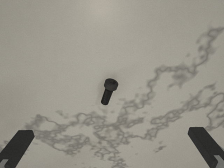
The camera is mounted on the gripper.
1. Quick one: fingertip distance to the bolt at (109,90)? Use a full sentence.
The Euclidean distance from the gripper fingertips to the bolt at (109,90) is 3.8 cm.
